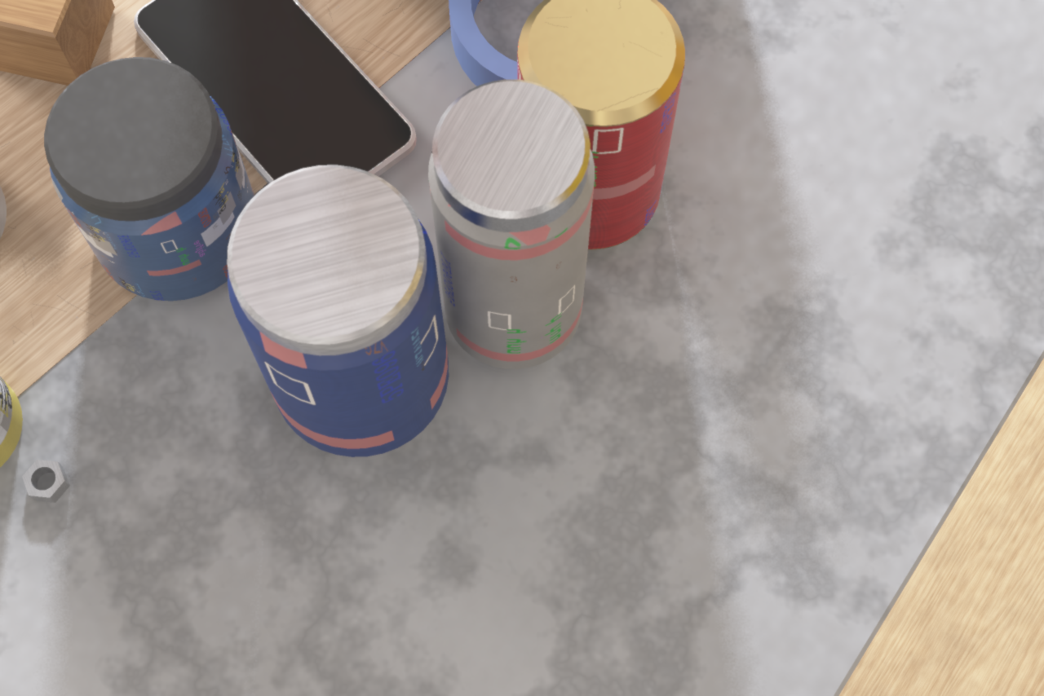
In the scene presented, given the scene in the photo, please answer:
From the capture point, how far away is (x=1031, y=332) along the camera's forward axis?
68.2 cm

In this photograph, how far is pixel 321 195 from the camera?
558 mm

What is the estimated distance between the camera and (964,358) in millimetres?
678

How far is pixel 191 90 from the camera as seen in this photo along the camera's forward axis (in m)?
0.618

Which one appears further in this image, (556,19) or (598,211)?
(598,211)

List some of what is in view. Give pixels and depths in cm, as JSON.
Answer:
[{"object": "phone", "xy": [280, 84], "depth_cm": 71.8}, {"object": "jar", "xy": [148, 175], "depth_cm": 60.4}]

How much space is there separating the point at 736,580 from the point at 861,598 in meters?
0.053

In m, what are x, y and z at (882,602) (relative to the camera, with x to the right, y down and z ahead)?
(0.151, 0.107, 0.638)

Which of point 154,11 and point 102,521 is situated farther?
point 154,11

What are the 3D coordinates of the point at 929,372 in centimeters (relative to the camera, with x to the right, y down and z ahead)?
(18.1, 1.1, 67.5)

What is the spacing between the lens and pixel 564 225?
1.813ft

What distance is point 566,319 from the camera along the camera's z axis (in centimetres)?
64.1

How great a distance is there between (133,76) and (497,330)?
0.596 feet

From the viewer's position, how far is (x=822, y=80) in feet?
2.392

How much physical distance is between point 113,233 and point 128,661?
0.177 meters

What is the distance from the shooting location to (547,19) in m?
0.599

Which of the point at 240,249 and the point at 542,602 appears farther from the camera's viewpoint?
the point at 542,602

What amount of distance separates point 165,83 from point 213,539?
19.2 cm
